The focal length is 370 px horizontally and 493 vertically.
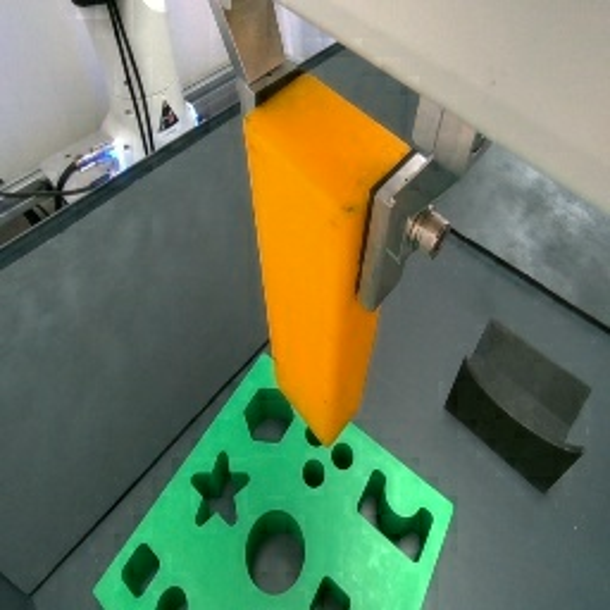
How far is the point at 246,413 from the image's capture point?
0.404m

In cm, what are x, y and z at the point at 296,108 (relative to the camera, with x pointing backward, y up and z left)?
(-12.9, 5.2, 0.0)

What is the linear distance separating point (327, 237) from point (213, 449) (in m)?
0.301

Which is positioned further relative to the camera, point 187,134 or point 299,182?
point 187,134

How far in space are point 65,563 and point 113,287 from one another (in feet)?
0.698

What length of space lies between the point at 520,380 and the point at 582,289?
0.161 m

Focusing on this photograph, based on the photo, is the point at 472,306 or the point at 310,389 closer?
the point at 310,389

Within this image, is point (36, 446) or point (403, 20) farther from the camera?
point (36, 446)

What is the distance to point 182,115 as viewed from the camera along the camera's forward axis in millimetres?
594

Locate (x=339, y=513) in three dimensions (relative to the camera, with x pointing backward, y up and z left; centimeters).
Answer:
(-34.1, -14.2, -3.8)

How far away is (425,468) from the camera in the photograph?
0.413m

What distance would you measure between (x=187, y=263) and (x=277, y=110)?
337mm

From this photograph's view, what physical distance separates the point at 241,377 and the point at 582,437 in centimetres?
40.7

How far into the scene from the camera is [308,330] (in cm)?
16.3

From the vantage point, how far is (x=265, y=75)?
13.2 centimetres

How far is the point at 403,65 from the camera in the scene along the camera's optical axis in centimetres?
7.6

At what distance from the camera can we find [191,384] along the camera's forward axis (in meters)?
0.441

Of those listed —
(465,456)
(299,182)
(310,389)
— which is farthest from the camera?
(465,456)

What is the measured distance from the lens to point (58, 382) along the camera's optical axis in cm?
36.9

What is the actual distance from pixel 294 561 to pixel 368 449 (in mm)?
111

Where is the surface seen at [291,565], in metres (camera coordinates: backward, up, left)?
(-0.366, -0.191, 0.006)

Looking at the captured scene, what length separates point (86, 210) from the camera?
392 mm

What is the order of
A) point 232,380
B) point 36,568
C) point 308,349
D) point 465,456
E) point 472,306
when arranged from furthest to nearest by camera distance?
point 472,306 > point 232,380 > point 465,456 > point 36,568 > point 308,349
